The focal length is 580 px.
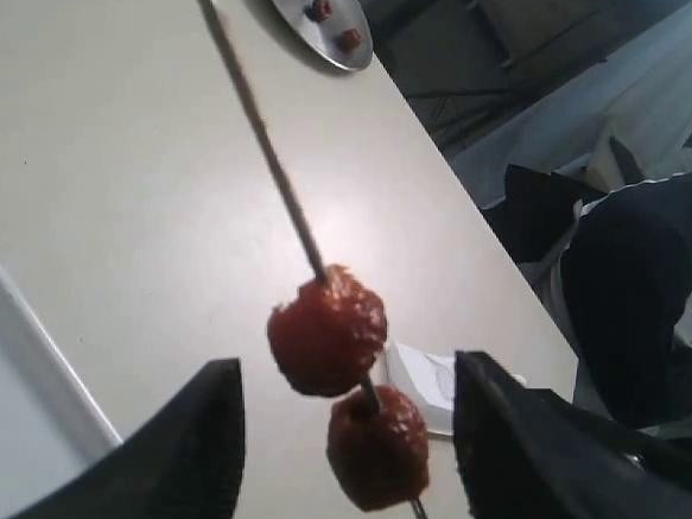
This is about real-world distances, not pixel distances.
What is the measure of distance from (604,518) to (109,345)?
313mm

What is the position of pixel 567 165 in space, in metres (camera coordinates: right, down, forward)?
(0.631, -0.267, 1.670)

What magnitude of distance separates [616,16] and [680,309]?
2.54 metres

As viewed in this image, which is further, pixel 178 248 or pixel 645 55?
pixel 645 55

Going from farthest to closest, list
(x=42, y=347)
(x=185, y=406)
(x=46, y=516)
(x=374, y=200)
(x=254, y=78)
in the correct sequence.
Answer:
(x=374, y=200)
(x=254, y=78)
(x=42, y=347)
(x=185, y=406)
(x=46, y=516)

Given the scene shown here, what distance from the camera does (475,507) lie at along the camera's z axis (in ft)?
0.35

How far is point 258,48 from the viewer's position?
564 mm

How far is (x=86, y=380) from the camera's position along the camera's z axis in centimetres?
31.4

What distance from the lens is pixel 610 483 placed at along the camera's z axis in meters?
0.07

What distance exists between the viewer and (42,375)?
29.4 centimetres

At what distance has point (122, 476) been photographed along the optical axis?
0.250 ft

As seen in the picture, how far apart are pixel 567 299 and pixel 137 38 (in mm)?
901

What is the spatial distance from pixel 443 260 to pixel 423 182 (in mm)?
106

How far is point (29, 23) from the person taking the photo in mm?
379

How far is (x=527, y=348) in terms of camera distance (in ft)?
2.39

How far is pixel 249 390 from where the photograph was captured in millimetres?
392

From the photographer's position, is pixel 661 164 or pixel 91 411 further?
pixel 661 164

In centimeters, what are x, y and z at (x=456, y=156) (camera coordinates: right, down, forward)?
(41.6, -38.9, 219.5)

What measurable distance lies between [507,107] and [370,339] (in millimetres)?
2195

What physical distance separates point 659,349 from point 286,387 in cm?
80.9

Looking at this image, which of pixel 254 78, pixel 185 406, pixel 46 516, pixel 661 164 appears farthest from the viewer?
pixel 661 164

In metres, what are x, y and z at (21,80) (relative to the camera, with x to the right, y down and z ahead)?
(-0.200, -0.111, 0.358)

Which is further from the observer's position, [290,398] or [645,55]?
[645,55]
